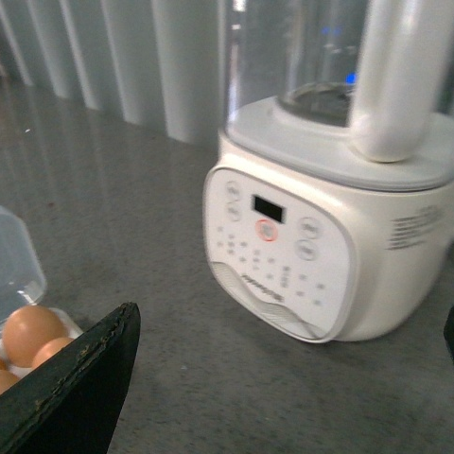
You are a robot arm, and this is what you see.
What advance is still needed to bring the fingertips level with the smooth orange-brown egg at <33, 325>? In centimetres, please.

Still 16.4 centimetres.

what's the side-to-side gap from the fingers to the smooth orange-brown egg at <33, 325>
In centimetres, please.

Close to 20.2 centimetres to the left.

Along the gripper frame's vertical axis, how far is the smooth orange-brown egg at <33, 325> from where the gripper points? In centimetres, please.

Go 16.4 centimetres down.

